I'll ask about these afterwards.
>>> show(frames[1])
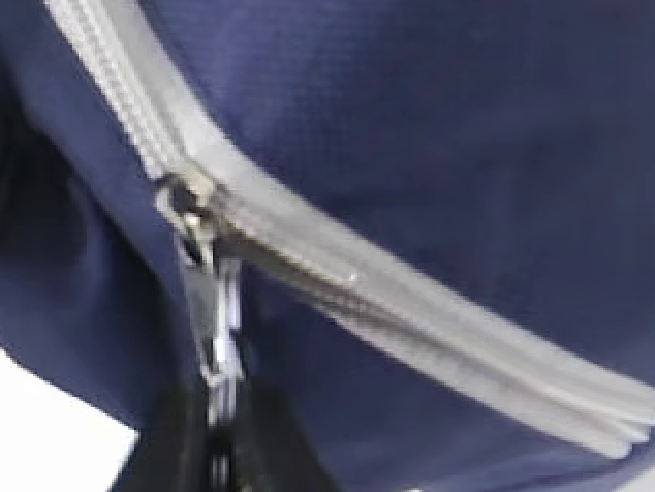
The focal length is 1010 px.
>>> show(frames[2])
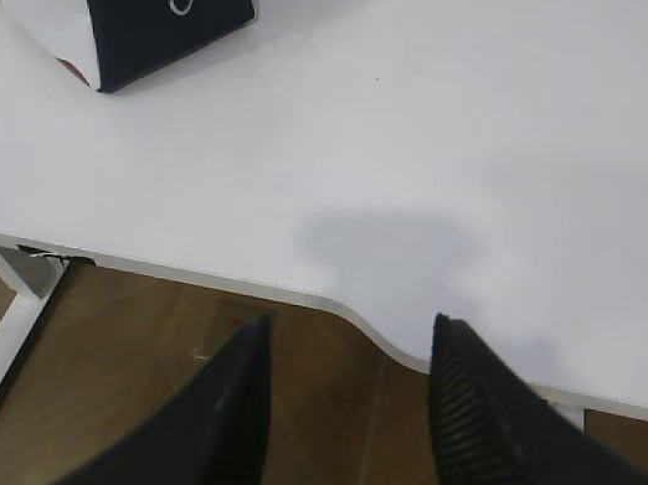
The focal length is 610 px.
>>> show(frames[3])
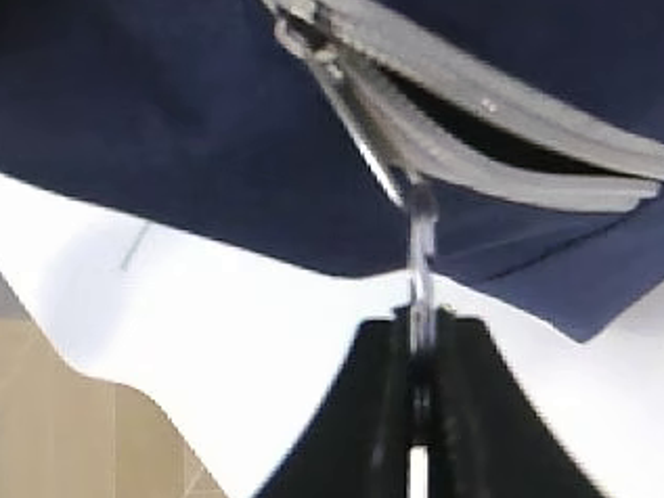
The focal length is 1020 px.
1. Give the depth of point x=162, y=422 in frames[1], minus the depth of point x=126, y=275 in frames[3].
-32.5 cm
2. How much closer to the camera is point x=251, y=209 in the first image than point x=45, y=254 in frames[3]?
34.2 cm
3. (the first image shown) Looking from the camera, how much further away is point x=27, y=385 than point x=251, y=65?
29.1 cm
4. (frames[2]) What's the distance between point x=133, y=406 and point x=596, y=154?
95.3 cm
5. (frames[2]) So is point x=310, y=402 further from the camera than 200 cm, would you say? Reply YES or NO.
NO
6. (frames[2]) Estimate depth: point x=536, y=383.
31.0 cm
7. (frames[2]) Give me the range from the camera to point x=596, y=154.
39.1 cm
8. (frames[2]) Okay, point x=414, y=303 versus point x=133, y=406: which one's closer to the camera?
Point x=414, y=303
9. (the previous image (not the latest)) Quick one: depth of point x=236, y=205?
37.5 cm
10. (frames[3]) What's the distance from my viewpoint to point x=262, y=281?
38.4 cm
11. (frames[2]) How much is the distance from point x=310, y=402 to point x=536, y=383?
84.0 cm
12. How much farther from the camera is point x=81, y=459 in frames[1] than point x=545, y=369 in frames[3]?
7.2 cm
